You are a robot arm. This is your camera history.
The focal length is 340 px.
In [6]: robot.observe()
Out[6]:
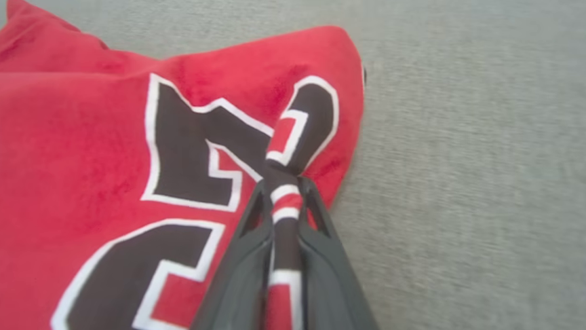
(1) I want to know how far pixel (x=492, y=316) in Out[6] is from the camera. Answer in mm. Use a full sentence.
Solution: Measured from the camera, pixel (x=492, y=316) in Out[6] is 101 mm away.
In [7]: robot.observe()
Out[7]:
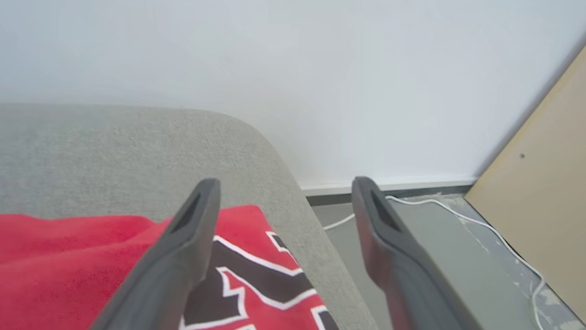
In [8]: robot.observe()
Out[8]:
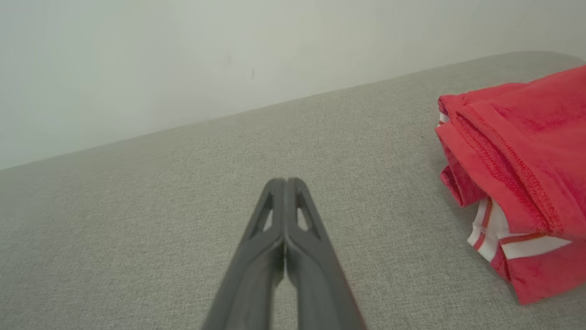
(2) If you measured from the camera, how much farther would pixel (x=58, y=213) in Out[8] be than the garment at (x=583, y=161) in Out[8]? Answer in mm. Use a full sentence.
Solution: Pixel (x=58, y=213) in Out[8] sits deeper in the scene than the garment at (x=583, y=161) in Out[8], by 173 mm.
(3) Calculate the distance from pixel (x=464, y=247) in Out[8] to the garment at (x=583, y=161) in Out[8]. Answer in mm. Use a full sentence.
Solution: The direct distance between pixel (x=464, y=247) in Out[8] and the garment at (x=583, y=161) in Out[8] works out to 85 mm.
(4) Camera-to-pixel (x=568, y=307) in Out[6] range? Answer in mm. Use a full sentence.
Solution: The range from the camera to pixel (x=568, y=307) in Out[6] is 101 mm.
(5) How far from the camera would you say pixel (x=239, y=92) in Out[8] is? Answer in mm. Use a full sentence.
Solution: In camera coordinates, pixel (x=239, y=92) in Out[8] has a depth of 627 mm.
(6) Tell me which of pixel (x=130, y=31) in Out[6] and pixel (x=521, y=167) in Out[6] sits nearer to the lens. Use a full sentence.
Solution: Between pixel (x=130, y=31) in Out[6] and pixel (x=521, y=167) in Out[6], the one more in the foreground is pixel (x=521, y=167) in Out[6].
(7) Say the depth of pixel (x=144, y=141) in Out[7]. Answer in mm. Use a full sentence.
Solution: The range from the camera to pixel (x=144, y=141) in Out[7] is 273 mm.
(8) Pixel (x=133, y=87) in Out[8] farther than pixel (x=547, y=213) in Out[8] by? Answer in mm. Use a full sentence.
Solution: Depth-wise, pixel (x=133, y=87) in Out[8] exceeds pixel (x=547, y=213) in Out[8] by 451 mm.
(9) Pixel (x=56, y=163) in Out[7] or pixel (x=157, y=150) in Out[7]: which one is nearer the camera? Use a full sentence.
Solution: Of pixel (x=56, y=163) in Out[7] and pixel (x=157, y=150) in Out[7], the shallower in depth is pixel (x=56, y=163) in Out[7].
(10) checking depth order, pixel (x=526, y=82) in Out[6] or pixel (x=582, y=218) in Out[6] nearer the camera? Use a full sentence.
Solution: Of the two, pixel (x=526, y=82) in Out[6] and pixel (x=582, y=218) in Out[6], the one nearest the camera is pixel (x=582, y=218) in Out[6].
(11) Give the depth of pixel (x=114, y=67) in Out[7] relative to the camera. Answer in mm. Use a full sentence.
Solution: Along the camera's viewing axis, pixel (x=114, y=67) in Out[7] is 394 mm out.
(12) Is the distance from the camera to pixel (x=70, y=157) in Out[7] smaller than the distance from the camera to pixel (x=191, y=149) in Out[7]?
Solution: yes
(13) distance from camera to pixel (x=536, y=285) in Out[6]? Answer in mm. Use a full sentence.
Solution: The range from the camera to pixel (x=536, y=285) in Out[6] is 105 mm.
